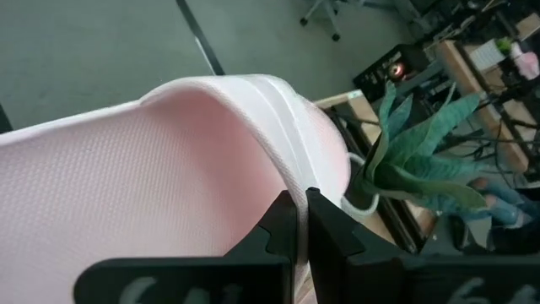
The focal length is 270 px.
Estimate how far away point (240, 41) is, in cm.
181.6
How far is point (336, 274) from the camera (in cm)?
6.4
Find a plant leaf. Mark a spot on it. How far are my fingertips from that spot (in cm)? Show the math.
Where the fingertips would meet: at (298, 202), depth ≈ 11.0 cm
Plant leaf: at (415, 142), depth ≈ 32.5 cm
Forward = object depth − fingertip depth = 32.5 − 11.0 = 21.5 cm
Right of the fingertips ≈ 16.1 cm
Down from the fingertips ≈ -3.4 cm
Straight-line distance = √(forward² + right² + down²) = √(21.5² + 16.1² + (-3.4)²) = 27.1 cm
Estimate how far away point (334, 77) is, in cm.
230.2
